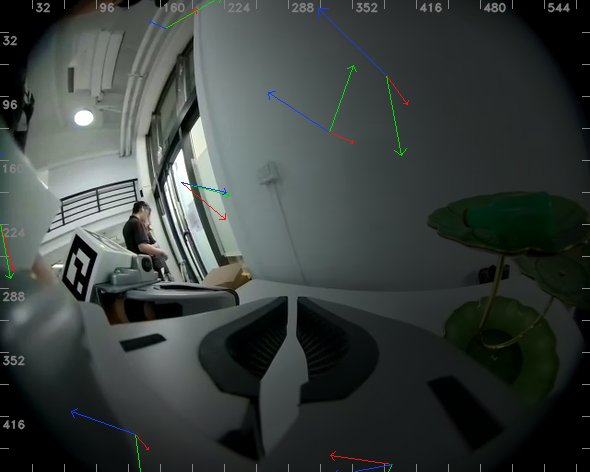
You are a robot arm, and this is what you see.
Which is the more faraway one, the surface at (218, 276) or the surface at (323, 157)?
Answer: the surface at (218, 276)
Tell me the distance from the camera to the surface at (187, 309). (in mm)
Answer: 94mm
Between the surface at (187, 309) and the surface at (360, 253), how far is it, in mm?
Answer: 538mm
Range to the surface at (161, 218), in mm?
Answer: 2914mm
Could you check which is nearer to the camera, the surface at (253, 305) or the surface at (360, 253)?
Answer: the surface at (253, 305)
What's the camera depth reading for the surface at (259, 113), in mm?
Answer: 517mm
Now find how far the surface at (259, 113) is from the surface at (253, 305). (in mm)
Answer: 741mm
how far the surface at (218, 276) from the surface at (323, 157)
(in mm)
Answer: 868mm
